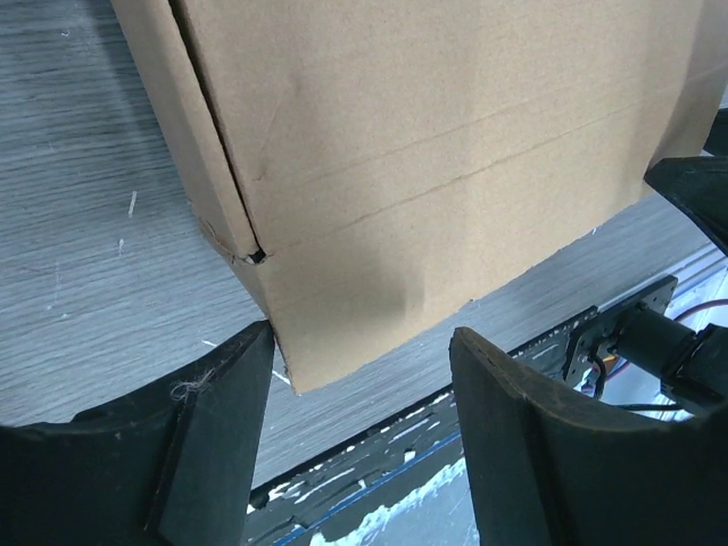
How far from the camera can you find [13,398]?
17.6cm

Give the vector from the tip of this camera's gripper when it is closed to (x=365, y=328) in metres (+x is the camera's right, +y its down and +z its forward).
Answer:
(0.003, 0.001, 0.001)

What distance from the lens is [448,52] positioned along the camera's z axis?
121mm

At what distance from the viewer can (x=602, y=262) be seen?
1.372ft

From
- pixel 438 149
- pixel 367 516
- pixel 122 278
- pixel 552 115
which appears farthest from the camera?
pixel 367 516

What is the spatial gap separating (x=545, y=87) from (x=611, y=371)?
52.1 cm

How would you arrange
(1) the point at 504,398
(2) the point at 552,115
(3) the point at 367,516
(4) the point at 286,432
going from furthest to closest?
(3) the point at 367,516 > (4) the point at 286,432 > (2) the point at 552,115 > (1) the point at 504,398

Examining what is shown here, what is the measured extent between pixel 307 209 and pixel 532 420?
0.243 ft

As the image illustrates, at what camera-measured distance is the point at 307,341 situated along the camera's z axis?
0.140 meters

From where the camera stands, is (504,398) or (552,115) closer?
(504,398)

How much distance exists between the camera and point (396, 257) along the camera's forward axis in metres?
0.143

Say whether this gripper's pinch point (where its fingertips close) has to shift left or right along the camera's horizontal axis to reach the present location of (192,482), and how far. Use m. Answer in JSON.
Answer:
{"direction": "left", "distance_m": 0.029}

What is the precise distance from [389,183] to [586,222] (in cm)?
12.1

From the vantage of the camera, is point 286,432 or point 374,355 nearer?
point 374,355

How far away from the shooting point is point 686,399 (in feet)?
1.375

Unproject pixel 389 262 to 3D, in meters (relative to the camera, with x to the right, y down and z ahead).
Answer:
(0.008, -0.004, 0.142)

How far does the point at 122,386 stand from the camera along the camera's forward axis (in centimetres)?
20.1

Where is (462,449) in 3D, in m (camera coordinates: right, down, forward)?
(0.093, 0.166, 0.422)

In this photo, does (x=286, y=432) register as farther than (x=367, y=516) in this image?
No

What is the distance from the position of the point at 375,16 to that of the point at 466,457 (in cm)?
11.6

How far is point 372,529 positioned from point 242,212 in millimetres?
375

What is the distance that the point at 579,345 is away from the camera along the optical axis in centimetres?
45.8

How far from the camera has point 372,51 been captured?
108mm

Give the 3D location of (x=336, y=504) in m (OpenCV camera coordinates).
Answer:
(-0.022, 0.179, 0.346)

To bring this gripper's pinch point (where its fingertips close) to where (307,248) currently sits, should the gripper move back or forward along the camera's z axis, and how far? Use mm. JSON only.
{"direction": "back", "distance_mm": 26}

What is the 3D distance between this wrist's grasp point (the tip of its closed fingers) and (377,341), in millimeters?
12

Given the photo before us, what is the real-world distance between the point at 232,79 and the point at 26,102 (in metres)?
0.091
